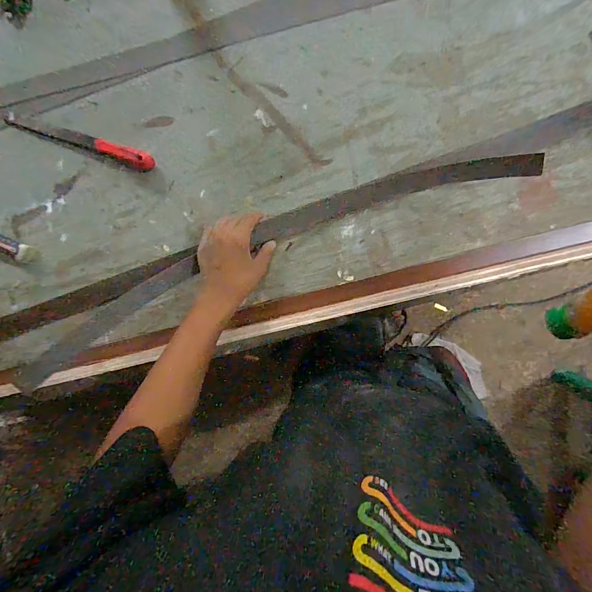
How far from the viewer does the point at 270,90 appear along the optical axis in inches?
20.73

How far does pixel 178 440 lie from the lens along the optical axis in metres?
0.38

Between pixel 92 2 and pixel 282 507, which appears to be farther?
pixel 92 2

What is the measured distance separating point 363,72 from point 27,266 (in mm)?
665

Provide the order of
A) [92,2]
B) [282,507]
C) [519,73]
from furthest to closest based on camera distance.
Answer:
1. [92,2]
2. [519,73]
3. [282,507]

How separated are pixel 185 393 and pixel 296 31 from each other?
0.55 metres

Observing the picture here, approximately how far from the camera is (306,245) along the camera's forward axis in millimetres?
531

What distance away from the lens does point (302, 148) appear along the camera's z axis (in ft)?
1.71

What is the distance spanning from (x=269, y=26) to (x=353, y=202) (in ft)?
1.10

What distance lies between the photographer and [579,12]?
459 millimetres

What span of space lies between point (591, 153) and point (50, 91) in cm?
87.0

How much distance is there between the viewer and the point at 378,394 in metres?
0.54

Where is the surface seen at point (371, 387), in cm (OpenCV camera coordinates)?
(12.1, 14.5, 54.4)

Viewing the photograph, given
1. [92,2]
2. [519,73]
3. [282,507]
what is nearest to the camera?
[282,507]

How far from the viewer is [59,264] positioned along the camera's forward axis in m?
0.62

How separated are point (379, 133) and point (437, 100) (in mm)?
94

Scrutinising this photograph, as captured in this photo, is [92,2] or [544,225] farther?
[92,2]

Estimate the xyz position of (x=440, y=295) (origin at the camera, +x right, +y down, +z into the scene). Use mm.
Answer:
(564, -4, 1320)

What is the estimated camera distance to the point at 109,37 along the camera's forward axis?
0.56 m

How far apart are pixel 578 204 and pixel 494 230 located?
0.12 m

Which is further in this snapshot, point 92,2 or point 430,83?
point 92,2

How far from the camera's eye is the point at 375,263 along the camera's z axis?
1.713 ft

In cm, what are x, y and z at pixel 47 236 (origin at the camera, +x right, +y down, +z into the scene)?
(-45.2, -11.0, 61.0)
